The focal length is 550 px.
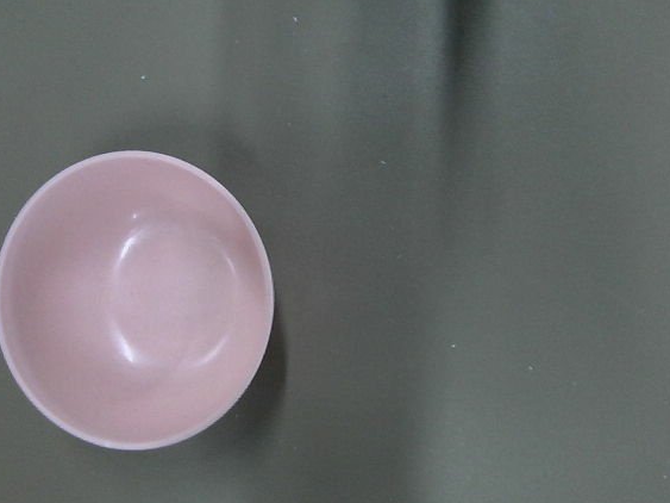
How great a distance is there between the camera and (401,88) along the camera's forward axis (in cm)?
29.4

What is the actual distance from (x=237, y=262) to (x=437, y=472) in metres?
0.153

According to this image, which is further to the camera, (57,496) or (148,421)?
(57,496)

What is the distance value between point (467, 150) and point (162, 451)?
0.234 metres

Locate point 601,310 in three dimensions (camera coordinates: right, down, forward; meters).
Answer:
(0.134, 0.030, 0.277)

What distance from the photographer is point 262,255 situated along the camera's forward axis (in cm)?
24.8

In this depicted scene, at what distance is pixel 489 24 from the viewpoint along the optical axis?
0.289m

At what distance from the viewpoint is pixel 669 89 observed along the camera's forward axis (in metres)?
0.276

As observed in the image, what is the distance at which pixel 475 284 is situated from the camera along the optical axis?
286 mm

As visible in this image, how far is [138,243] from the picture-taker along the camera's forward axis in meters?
0.303

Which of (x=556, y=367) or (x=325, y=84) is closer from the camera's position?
(x=556, y=367)

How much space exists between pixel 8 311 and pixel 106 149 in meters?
0.105

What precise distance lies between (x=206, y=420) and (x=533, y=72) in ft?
0.773

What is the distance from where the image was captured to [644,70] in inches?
10.96

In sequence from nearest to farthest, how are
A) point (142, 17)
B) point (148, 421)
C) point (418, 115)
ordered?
point (148, 421)
point (418, 115)
point (142, 17)

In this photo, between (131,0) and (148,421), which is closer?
(148,421)

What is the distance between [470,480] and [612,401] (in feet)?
0.269

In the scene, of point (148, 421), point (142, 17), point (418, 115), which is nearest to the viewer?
point (148, 421)

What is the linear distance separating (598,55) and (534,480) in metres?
0.219

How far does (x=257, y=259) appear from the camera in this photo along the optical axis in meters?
0.254

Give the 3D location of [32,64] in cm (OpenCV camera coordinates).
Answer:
(-17.7, -10.9, 32.3)

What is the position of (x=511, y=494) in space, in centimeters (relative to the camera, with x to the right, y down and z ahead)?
(9.0, 12.4, 28.0)

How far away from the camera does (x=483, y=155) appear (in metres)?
0.288
